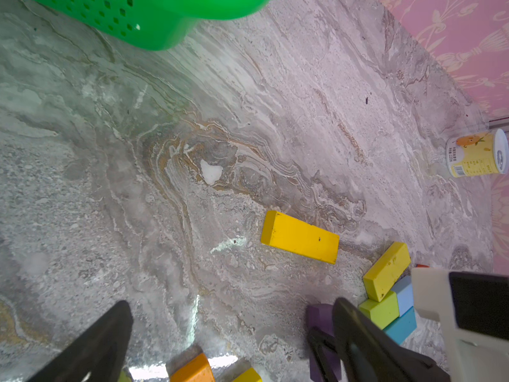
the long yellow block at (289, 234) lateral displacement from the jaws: right: 5.3 cm
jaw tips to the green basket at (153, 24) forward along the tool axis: 9.0 cm
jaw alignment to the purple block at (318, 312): right: 8.6 cm / down: 11.1 cm
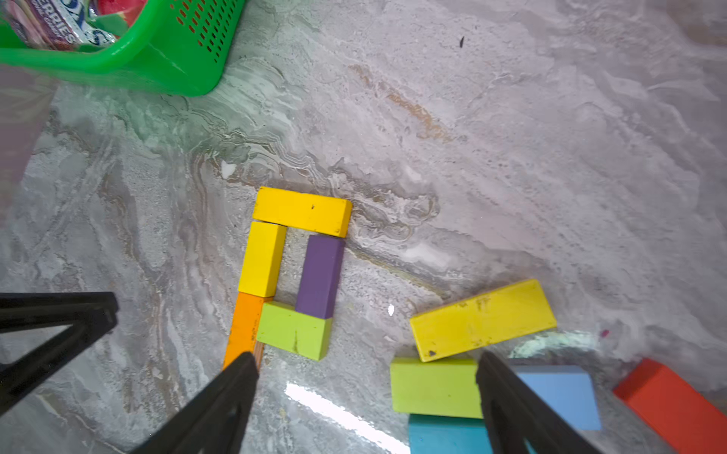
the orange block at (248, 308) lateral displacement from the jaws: left: 8.8 cm
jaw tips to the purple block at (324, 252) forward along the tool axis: 8.5 cm
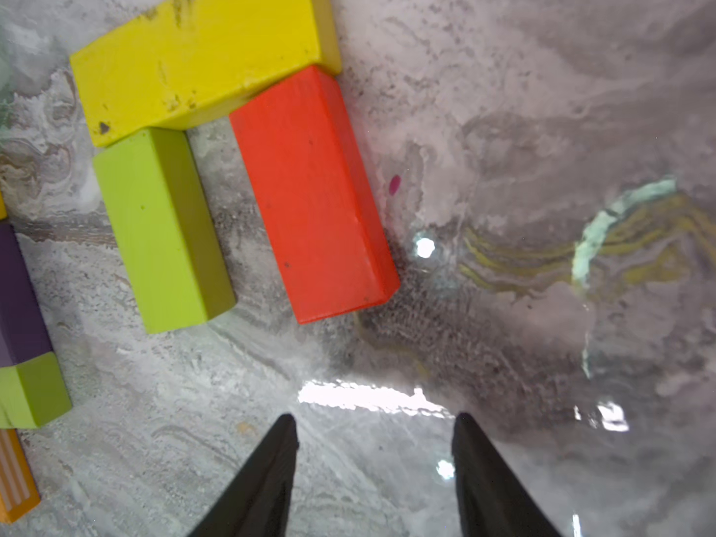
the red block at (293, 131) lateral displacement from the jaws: left: 2.1 cm
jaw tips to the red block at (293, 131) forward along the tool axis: 2.7 cm
